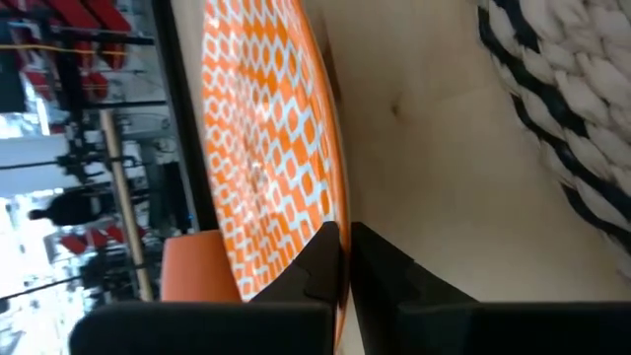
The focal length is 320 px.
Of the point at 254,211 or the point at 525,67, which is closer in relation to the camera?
the point at 525,67

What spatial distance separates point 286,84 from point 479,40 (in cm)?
8.7

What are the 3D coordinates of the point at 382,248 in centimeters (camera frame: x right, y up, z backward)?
(1.6, -1.7, -8.2)

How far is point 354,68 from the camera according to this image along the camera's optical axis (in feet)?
0.407

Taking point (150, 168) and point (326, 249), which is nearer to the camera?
point (326, 249)

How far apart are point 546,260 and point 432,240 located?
0.034 m

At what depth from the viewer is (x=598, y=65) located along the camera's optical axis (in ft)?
0.205

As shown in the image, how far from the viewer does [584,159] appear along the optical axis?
7.0 cm

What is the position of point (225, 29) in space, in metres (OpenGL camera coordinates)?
(-0.053, 0.087, -0.182)

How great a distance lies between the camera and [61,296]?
7.590ft

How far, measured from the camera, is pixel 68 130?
7.258ft

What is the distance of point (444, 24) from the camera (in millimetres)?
91

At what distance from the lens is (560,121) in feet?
0.236

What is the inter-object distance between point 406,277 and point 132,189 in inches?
105.20

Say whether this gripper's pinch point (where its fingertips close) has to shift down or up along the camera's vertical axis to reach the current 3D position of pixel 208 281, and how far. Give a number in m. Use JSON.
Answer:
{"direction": "down", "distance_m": 0.067}

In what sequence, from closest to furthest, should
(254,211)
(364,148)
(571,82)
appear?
(571,82) < (364,148) < (254,211)

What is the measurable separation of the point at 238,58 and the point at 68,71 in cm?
277.9

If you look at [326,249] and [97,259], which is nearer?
[326,249]

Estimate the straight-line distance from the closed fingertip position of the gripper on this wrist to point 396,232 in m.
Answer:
0.024

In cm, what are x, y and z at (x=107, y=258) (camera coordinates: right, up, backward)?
(-158.9, -59.0, -239.4)

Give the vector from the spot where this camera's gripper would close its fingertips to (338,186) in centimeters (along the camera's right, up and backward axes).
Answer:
(-0.4, 1.7, 2.2)

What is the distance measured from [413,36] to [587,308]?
88 mm

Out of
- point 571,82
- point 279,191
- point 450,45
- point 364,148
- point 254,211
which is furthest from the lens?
point 254,211

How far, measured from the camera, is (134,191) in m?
2.359

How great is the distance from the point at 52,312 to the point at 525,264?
10.245 feet

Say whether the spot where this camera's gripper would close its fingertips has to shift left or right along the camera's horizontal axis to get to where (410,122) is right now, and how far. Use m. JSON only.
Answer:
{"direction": "right", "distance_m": 0.021}

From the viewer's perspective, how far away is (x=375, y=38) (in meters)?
0.113
